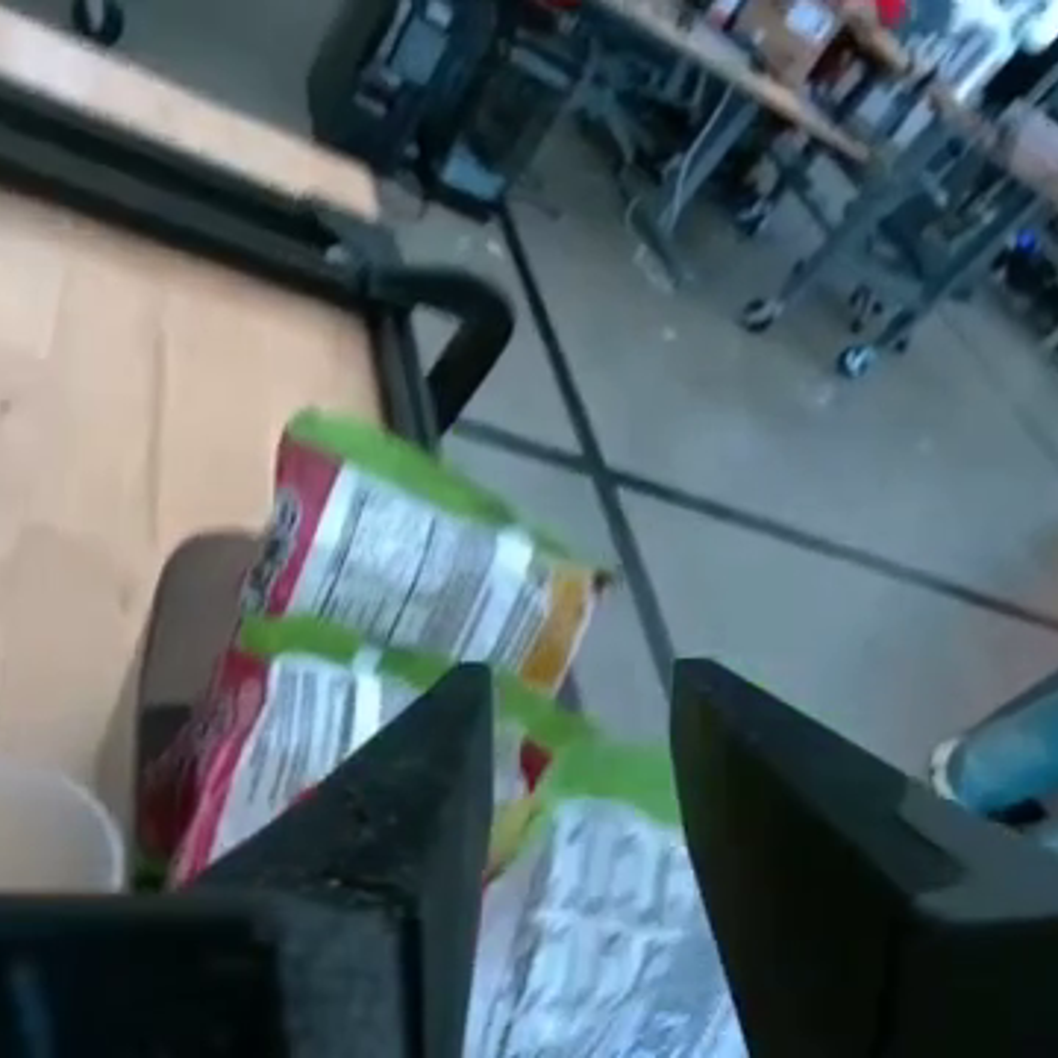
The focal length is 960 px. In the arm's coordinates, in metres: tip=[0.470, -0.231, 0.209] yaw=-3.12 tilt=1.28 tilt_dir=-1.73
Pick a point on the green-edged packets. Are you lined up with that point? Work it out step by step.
Green-edged packets: at (395, 636)
Where the gripper would land, going straight down: below the image
Offset right in the image ≈ 0.028 m
Offset up in the image ≈ 0.122 m
Image right, in the arm's axes = (cos(yaw), sin(yaw)) = (cos(-3.12), sin(-3.12)) = (-1.000, -0.022)
Image up, in the arm's axes = (-sin(yaw), cos(yaw)) = (0.022, -1.000)
Move = offset right * image right + offset up * image up = 0.028 * (-1.000, -0.022) + 0.122 * (0.022, -1.000) = (-0.025, -0.123) m
Target = tip + move = (0.470, -0.231) + (-0.025, -0.123) = (0.445, -0.354) m
Length of the move = sqrt((-0.025)^2 + (-0.123)^2) = 0.126 m
Lined up (within 0.02 m)? 0.126 >= 0.02, so no
